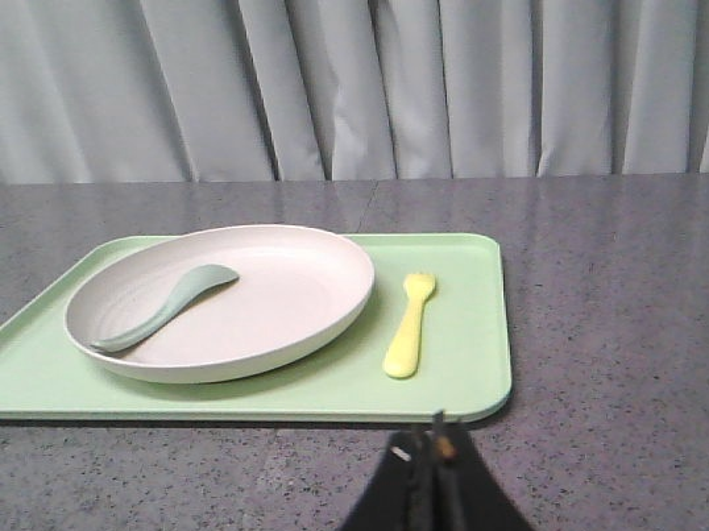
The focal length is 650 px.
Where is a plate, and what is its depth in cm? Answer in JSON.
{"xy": [303, 289], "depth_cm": 53.3}
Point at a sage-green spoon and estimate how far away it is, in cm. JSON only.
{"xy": [203, 277], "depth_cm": 52.9}
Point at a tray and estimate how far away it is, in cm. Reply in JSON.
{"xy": [48, 381], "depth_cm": 44.0}
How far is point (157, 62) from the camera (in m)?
0.757
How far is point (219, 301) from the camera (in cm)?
52.0
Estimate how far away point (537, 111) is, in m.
0.753
